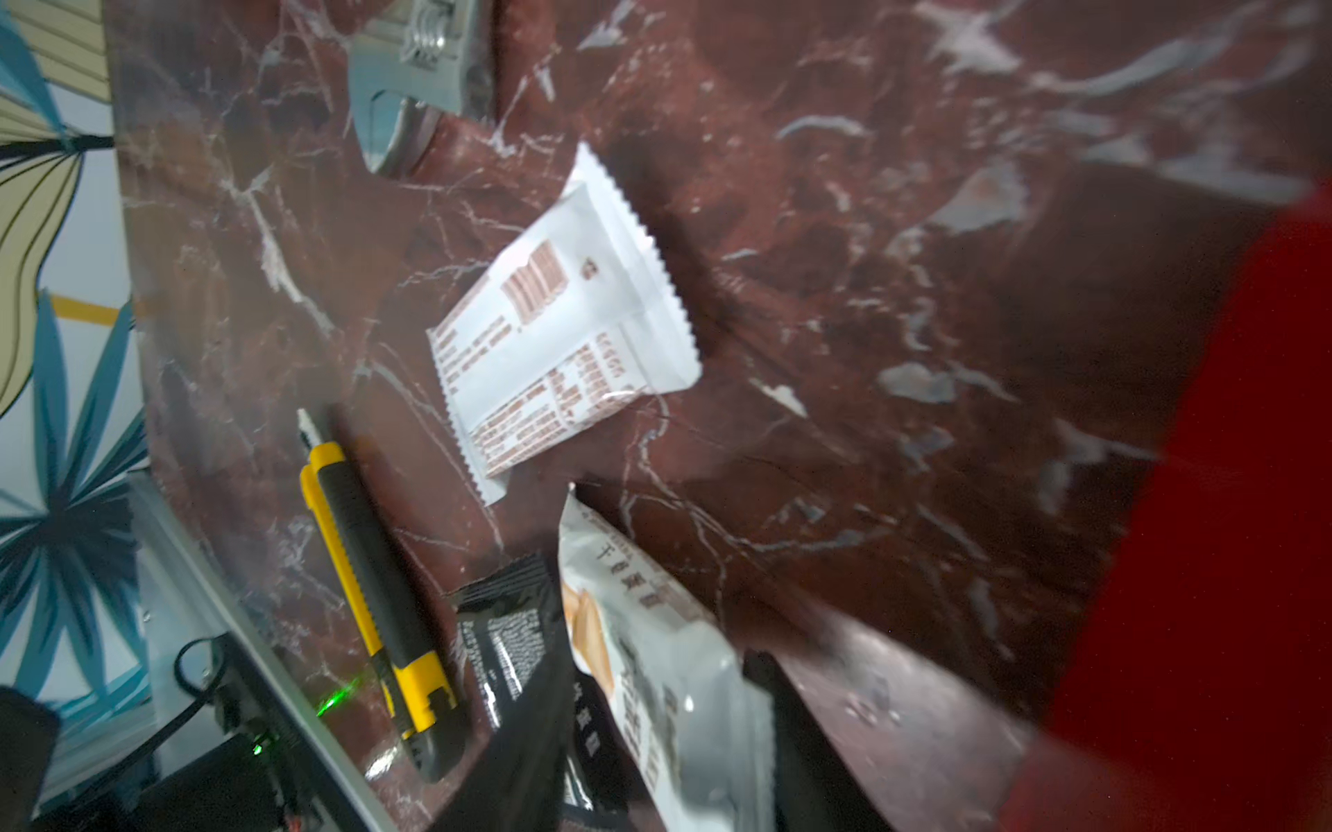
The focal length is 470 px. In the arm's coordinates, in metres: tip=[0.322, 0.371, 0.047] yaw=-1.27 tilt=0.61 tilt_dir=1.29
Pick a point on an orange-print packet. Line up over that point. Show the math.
Orange-print packet: at (650, 671)
Where the gripper would land: (657, 676)
Offset right in the picture ≈ 0.003 m
Offset up in the picture ≈ 0.006 m
Picture right, in the arm's axes = (cos(yaw), sin(yaw)) = (cos(-1.27), sin(-1.27)) = (0.296, -0.955)
Picture up, in the arm's axes = (-sin(yaw), cos(yaw)) = (0.955, 0.296)
Move = offset right × picture right + offset up × picture up = 0.003 × (0.296, -0.955) + 0.006 × (0.955, 0.296) = (0.007, -0.001) m
Target = tip + move = (0.322, 0.371) + (0.007, -0.001) = (0.329, 0.370) m
Distance to move = √(0.007² + (-0.001)²) = 0.007 m
Lined up already (within 0.02 m)? 0.007 < 0.02, so yes
